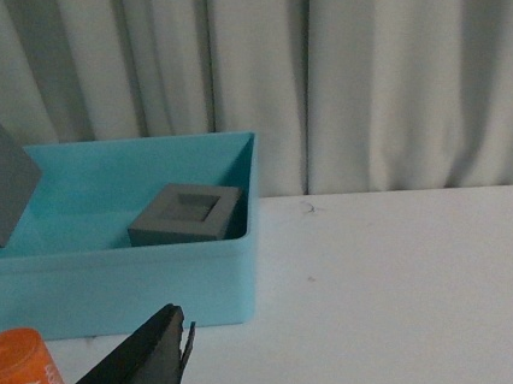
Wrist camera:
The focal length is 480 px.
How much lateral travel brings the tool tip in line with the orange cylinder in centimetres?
21.0 centimetres left

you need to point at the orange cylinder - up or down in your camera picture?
Down

